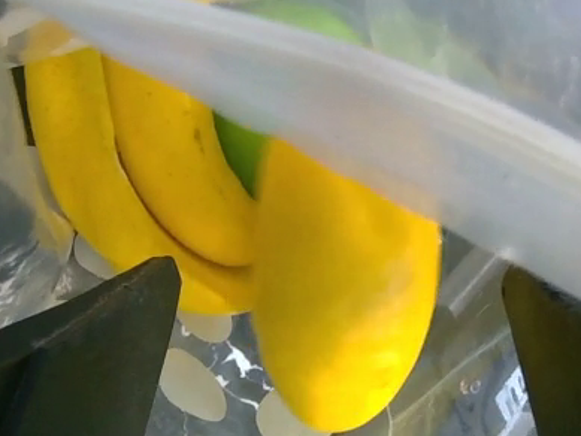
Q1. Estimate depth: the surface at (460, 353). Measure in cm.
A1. 37.2

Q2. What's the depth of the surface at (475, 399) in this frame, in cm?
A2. 38.8

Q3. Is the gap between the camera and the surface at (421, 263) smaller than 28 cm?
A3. yep

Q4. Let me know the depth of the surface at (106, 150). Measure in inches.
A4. 7.0

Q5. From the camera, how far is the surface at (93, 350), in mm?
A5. 107

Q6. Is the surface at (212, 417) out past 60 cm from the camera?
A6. nope

